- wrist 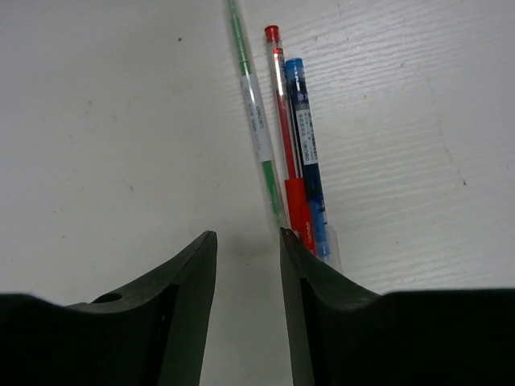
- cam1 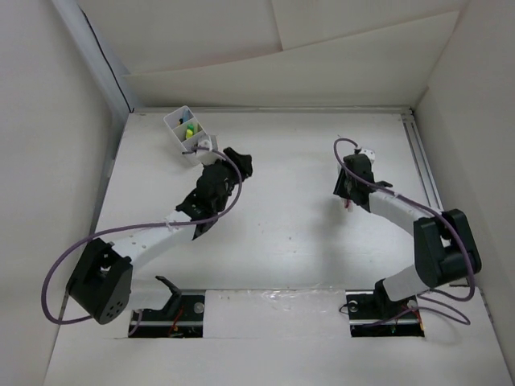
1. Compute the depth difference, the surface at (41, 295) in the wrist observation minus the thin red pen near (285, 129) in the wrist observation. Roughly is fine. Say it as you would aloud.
Four centimetres.
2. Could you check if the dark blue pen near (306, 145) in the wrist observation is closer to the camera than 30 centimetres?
Yes.
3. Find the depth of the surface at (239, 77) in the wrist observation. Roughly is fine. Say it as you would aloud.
Eighteen centimetres.
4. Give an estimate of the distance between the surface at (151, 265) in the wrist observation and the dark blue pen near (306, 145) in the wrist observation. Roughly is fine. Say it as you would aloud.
Twelve centimetres.
